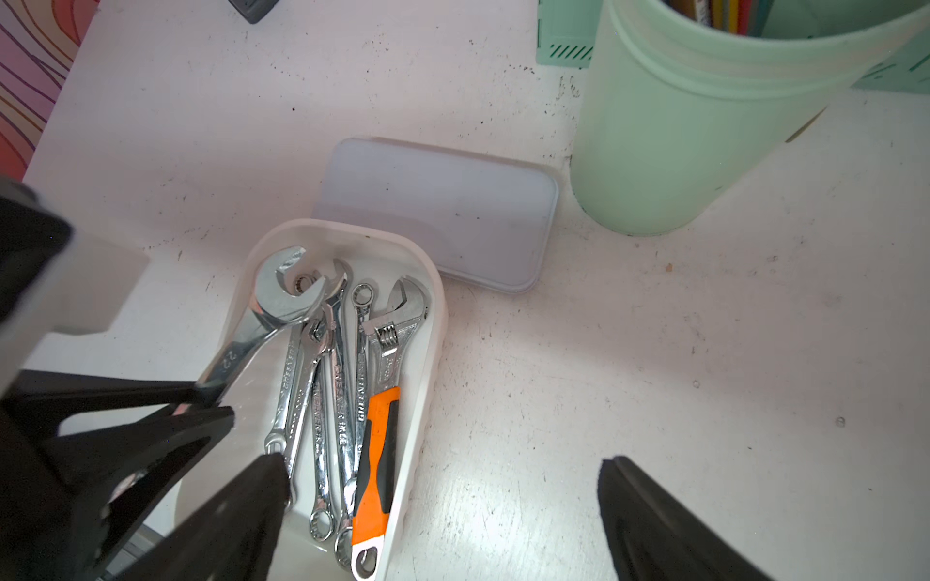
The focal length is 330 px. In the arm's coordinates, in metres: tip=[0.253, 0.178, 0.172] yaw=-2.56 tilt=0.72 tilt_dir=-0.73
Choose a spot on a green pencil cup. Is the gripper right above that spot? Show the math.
Green pencil cup: at (695, 95)
Spot straight below the gripper: (501, 412)
Error right in the picture ≈ 0.091 m
Error up in the picture ≈ 0.127 m
Picture right, in the arm's axes = (cos(yaw), sin(yaw)) = (cos(-2.56), sin(-2.56)) = (-0.836, -0.549)
Picture up, in the arm's axes = (-sin(yaw), cos(yaw)) = (0.549, -0.836)
Move = error right · picture right + error up · picture up = 0.091 · (-0.836, -0.549) + 0.127 · (0.549, -0.836) = (-0.006, -0.156) m
Goal = tip + move = (0.253, 0.178) + (-0.006, -0.156) = (0.247, 0.022) m
Length of the move = √((-0.006)² + (-0.156)²) = 0.156 m
Lined up (within 0.02 m)? 0.156 ≥ 0.02, so no
